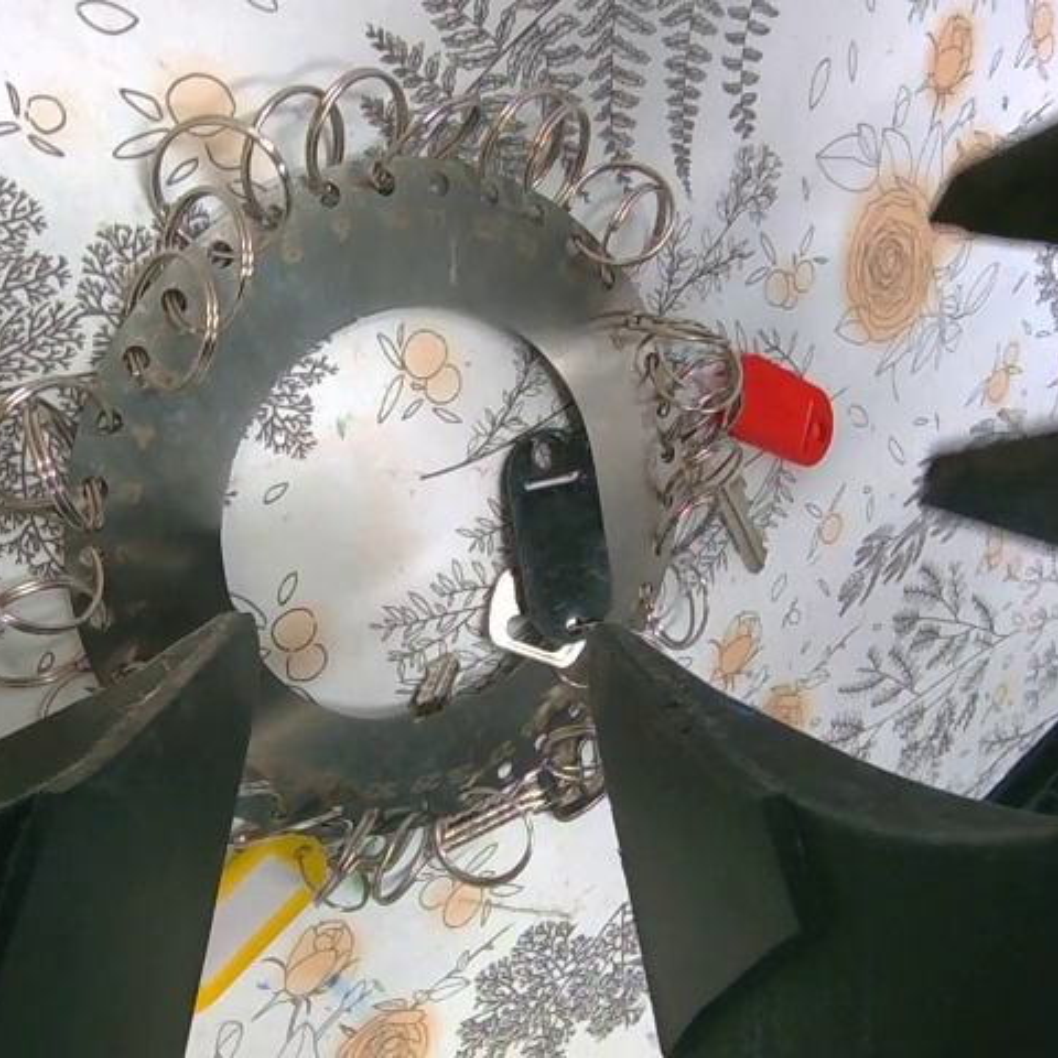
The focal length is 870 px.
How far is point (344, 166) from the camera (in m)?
0.156
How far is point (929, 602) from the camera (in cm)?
29.4
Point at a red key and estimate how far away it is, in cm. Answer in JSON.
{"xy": [785, 417], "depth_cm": 22.3}
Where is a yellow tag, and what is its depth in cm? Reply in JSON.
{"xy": [265, 880], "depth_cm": 18.4}
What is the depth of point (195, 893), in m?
0.115
